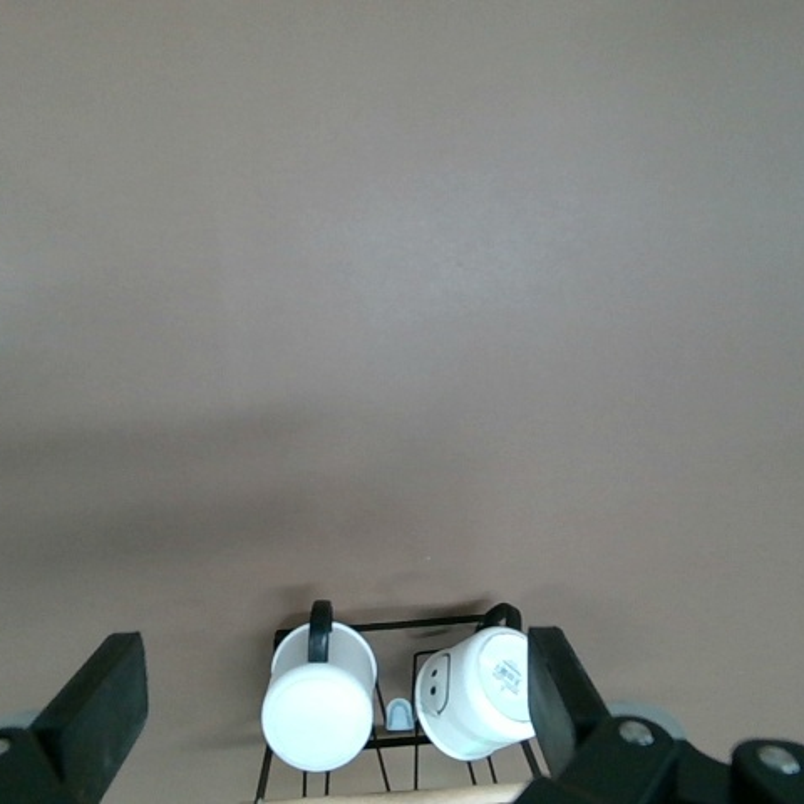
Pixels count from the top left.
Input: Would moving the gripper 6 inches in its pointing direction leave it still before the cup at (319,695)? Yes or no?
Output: yes
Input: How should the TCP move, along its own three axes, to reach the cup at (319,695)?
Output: 3.5 centimetres left / 20.7 centimetres down / 32.1 centimetres forward
